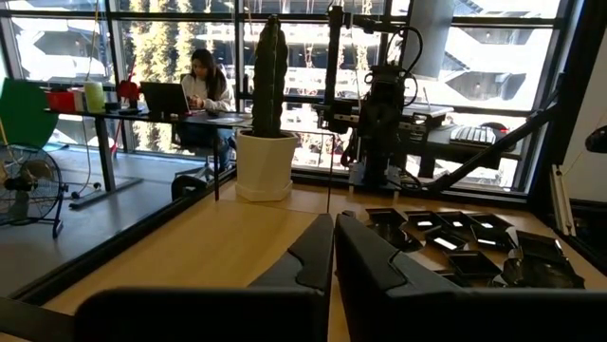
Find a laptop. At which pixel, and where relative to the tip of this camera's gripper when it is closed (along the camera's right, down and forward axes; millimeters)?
[166, 99], offset (-1027, -562, 2109)

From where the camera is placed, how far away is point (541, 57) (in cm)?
264.5

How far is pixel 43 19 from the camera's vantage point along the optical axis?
348.1 centimetres

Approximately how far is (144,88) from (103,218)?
1007 millimetres

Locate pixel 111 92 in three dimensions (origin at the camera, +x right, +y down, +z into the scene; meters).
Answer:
(-2.309, -0.963, 3.601)

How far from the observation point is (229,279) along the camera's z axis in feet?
1.227

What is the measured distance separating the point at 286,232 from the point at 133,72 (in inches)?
151.93

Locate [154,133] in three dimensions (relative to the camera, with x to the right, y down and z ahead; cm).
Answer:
(-178.6, -47.5, 358.2)

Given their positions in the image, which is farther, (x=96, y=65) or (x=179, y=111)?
(x=96, y=65)

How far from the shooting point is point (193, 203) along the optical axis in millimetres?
603

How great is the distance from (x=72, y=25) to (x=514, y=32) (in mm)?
4565

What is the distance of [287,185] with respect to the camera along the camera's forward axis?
693 millimetres

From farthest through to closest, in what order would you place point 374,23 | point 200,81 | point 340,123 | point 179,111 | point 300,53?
1. point 300,53
2. point 200,81
3. point 179,111
4. point 374,23
5. point 340,123

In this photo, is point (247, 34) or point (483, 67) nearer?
point (483, 67)

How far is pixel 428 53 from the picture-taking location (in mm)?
1304

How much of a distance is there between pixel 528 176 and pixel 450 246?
1.300 feet

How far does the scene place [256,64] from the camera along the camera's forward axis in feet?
1.976

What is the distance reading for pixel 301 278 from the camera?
0.199 ft
